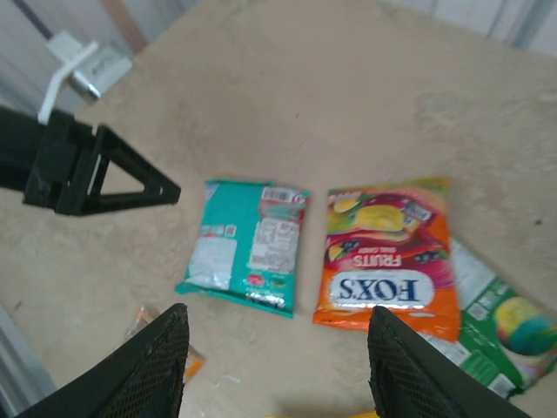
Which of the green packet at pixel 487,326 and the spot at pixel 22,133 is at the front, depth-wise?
The spot at pixel 22,133.

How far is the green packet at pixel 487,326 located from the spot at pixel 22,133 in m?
~0.394 m.

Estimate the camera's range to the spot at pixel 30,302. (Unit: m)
~0.434 m.

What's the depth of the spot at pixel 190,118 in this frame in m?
~0.518 m.

